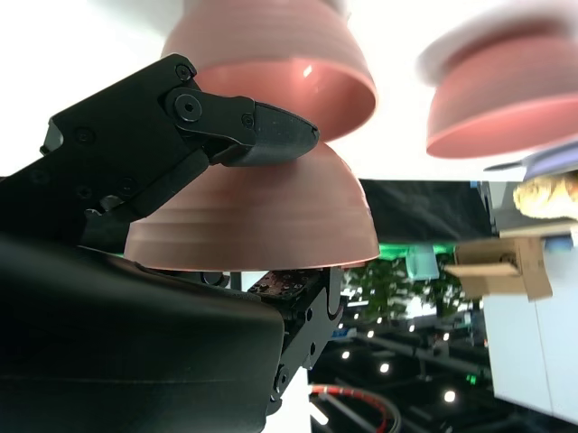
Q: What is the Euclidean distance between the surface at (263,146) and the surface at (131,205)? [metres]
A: about 0.04 metres
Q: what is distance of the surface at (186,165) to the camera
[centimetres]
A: about 9 centimetres
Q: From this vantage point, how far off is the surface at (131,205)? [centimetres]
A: about 8 centimetres
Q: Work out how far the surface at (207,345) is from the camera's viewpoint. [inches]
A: about 3 inches
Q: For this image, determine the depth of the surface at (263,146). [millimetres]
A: about 105 millimetres
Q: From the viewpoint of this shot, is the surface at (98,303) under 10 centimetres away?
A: yes
